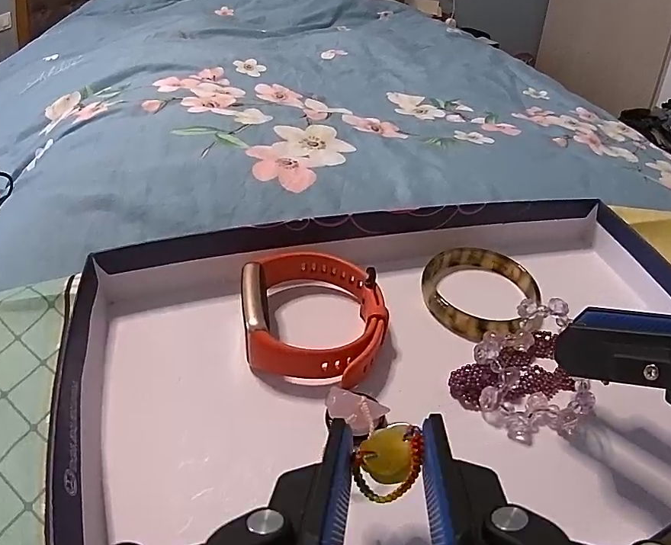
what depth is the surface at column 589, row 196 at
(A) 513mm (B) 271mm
(A) 513mm
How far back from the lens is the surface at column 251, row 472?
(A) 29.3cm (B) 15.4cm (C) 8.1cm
(B) 15.4cm
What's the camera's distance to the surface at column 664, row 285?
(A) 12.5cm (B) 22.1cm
(B) 22.1cm
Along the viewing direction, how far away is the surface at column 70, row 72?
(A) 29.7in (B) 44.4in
(A) 29.7in
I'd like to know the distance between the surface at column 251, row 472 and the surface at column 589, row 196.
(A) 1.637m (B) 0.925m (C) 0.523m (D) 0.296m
(C) 0.523m
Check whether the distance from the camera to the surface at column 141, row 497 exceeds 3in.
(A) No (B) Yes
(B) Yes
